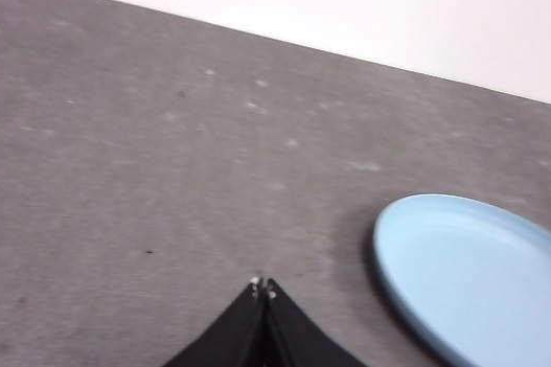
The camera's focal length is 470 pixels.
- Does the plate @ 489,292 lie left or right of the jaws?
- I'd say right.
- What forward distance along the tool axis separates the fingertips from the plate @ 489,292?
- Approx. 19 cm.
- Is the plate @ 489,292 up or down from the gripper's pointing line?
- The gripper should go down.
